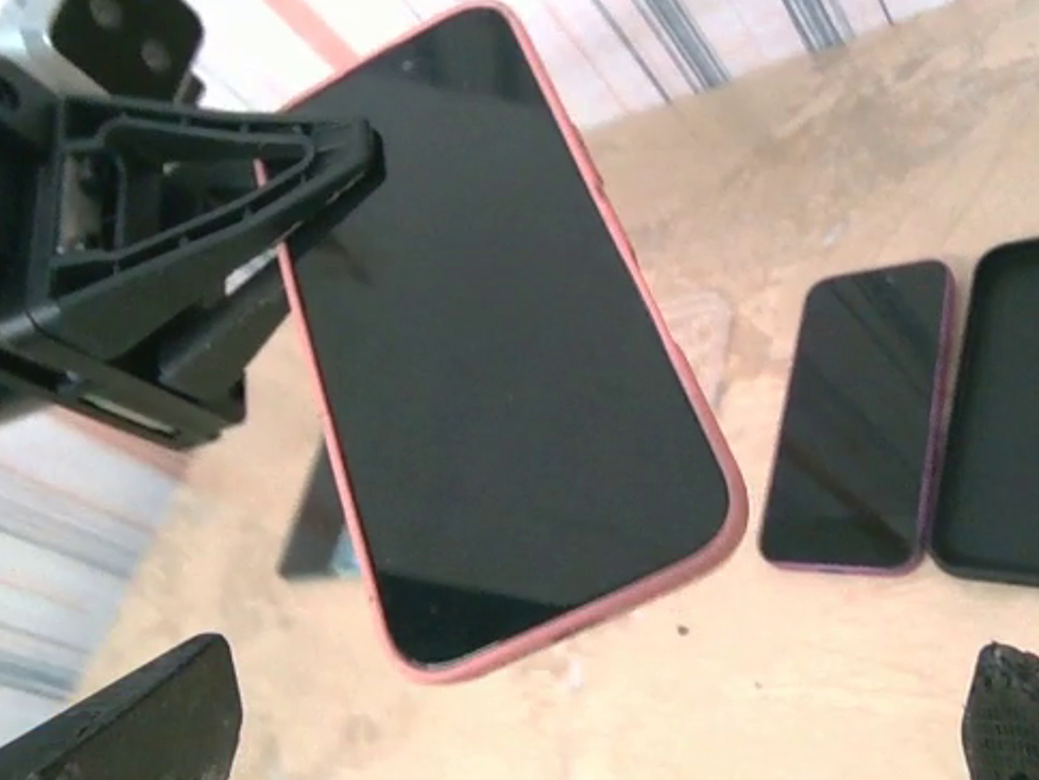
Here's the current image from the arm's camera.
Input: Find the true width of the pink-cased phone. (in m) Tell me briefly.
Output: Looks like 0.072 meters.
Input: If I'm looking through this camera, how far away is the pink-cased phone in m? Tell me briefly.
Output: Estimated at 0.172 meters.
